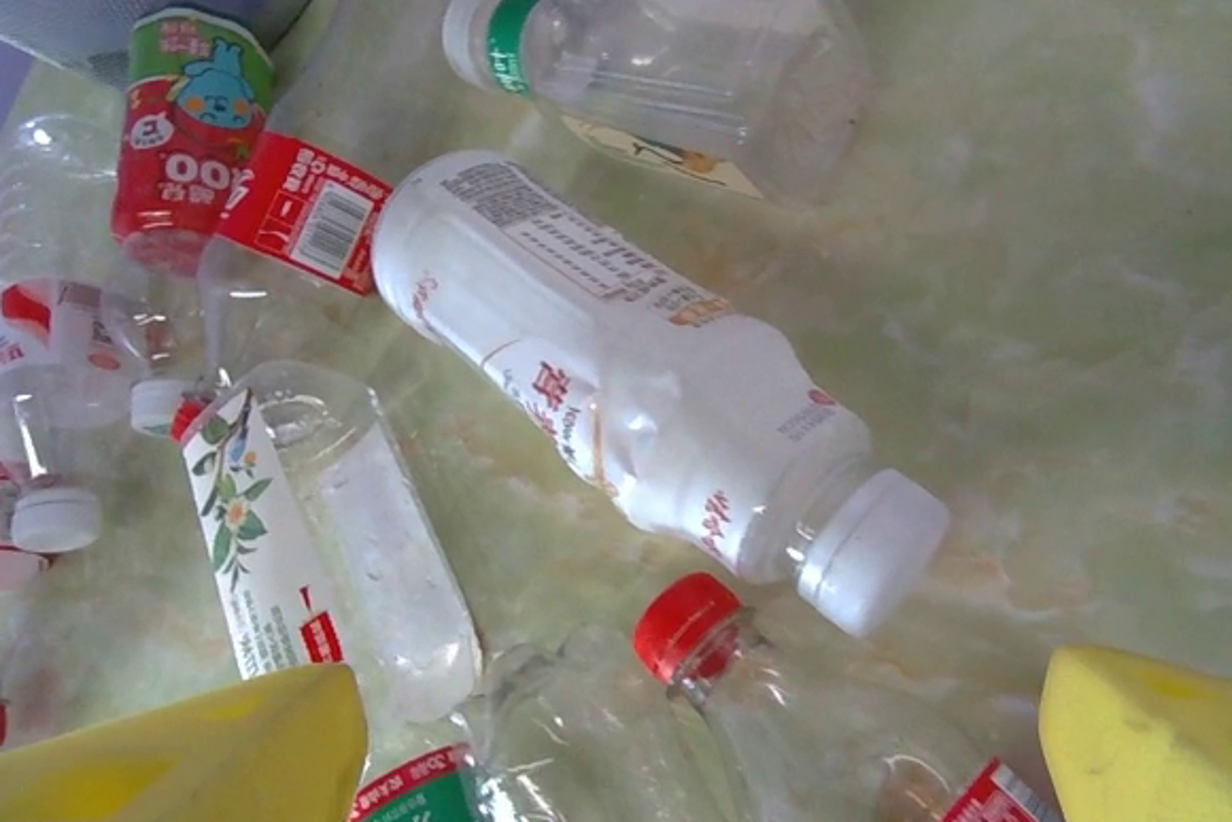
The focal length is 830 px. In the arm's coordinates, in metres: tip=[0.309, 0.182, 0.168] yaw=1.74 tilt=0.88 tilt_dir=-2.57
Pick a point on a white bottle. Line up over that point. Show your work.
White bottle: at (614, 360)
Going straight down, the gripper lands at: (948, 676)
Error right in the picture ≈ -0.064 m
Error up in the picture ≈ 0.081 m
Picture right, in the arm's axes = (cos(yaw), sin(yaw)) = (cos(1.74), sin(1.74)) = (-0.168, 0.986)
Picture up, in the arm's axes = (-sin(yaw), cos(yaw)) = (-0.986, -0.168)
Move = error right * picture right + error up * picture up = -0.064 * (-0.168, 0.986) + 0.081 * (-0.986, -0.168) = (-0.069, -0.077) m
New position = tip + move = (0.309, 0.182) + (-0.069, -0.077) = (0.240, 0.105) m
Distance to move = sqrt((-0.069)^2 + (-0.077)^2) = 0.103 m
Lined up to begin with (within 0.02 m)? 0.103 >= 0.02, so no
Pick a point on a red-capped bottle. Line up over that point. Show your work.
Red-capped bottle: at (687, 629)
Going straight down, the gripper lands at: (948, 676)
Error right in the picture ≈ -0.056 m
Error up in the picture ≈ 0.014 m
Picture right, in the arm's axes = (cos(yaw), sin(yaw)) = (cos(1.74), sin(1.74)) = (-0.168, 0.986)
Picture up, in the arm's axes = (-sin(yaw), cos(yaw)) = (-0.986, -0.168)
Move = error right * picture right + error up * picture up = -0.056 * (-0.168, 0.986) + 0.014 * (-0.986, -0.168) = (-0.004, -0.058) m
New position = tip + move = (0.309, 0.182) + (-0.004, -0.058) = (0.305, 0.124) m
Distance to move = sqrt((-0.004)^2 + (-0.058)^2) = 0.058 m
Lined up to begin with (within 0.02 m)? 0.058 >= 0.02, so no
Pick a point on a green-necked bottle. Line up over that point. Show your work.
Green-necked bottle: at (680, 62)
Going straight down, the gripper lands at: (948, 676)
Error right in the picture ≈ -0.047 m
Error up in the picture ≈ 0.181 m
Picture right, in the arm's axes = (cos(yaw), sin(yaw)) = (cos(1.74), sin(1.74)) = (-0.168, 0.986)
Picture up, in the arm's axes = (-sin(yaw), cos(yaw)) = (-0.986, -0.168)
Move = error right * picture right + error up * picture up = -0.047 * (-0.168, 0.986) + 0.181 * (-0.986, -0.168) = (-0.171, -0.077) m
New position = tip + move = (0.309, 0.182) + (-0.171, -0.077) = (0.138, 0.105) m
Distance to move = sqrt((-0.171)^2 + (-0.077)^2) = 0.188 m
Lined up to begin with (within 0.02 m)? 0.188 >= 0.02, so no
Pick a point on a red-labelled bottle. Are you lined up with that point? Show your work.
Red-labelled bottle: at (190, 126)
Going straight down, the gripper lands at: (948, 676)
Error right in the picture ≈ -0.291 m
Error up in the picture ≈ 0.238 m
Picture right, in the arm's axes = (cos(yaw), sin(yaw)) = (cos(1.74), sin(1.74)) = (-0.168, 0.986)
Picture up, in the arm's axes = (-sin(yaw), cos(yaw)) = (-0.986, -0.168)
Move = error right * picture right + error up * picture up = -0.291 * (-0.168, 0.986) + 0.238 * (-0.986, -0.168) = (-0.186, -0.327) m
New position = tip + move = (0.309, 0.182) + (-0.186, -0.327) = (0.123, -0.145) m
Distance to move = sqrt((-0.186)^2 + (-0.327)^2) = 0.376 m
Lined up (within 0.02 m)? 0.376 >= 0.02, so no
